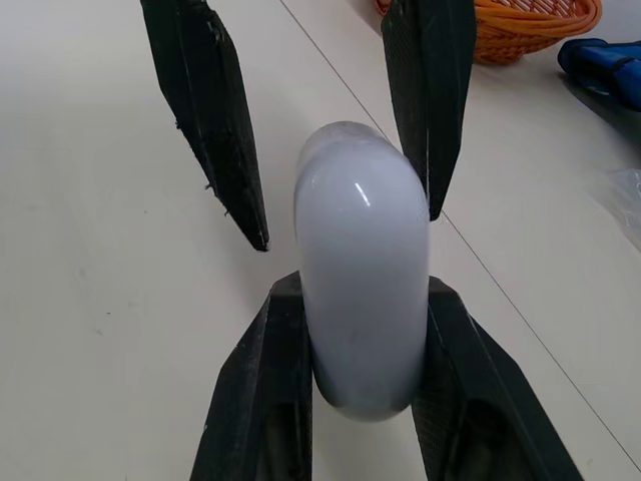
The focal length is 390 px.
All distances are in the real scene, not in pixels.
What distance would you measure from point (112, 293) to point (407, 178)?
0.542 feet

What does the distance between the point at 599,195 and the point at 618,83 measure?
14.1cm

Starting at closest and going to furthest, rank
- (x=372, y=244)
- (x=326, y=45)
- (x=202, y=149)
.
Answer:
(x=372, y=244), (x=202, y=149), (x=326, y=45)

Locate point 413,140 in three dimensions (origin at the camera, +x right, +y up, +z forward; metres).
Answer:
(0.021, 0.023, 0.089)

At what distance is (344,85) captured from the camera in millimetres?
325

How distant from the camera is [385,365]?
64 millimetres

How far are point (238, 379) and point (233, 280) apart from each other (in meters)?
0.141

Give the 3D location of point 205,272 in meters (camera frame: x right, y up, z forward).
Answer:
(-0.059, -0.015, 0.198)

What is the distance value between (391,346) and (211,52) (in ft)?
0.224

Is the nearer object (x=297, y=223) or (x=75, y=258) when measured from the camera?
(x=297, y=223)

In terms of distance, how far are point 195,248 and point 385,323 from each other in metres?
0.161

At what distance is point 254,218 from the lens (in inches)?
3.42

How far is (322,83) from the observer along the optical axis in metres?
0.319

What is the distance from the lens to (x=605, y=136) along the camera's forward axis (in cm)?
39.6

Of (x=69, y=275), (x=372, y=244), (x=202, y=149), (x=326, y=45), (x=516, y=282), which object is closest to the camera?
(x=372, y=244)

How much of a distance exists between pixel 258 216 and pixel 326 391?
1.57 inches

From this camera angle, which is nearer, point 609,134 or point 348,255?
point 348,255

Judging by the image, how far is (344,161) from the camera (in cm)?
6.3

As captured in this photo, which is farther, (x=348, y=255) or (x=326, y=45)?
(x=326, y=45)

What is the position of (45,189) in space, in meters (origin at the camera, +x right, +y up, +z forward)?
(-0.145, 0.027, 0.202)

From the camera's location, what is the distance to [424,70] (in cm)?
7.9

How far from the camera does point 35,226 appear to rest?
0.621ft

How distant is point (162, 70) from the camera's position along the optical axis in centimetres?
8.0
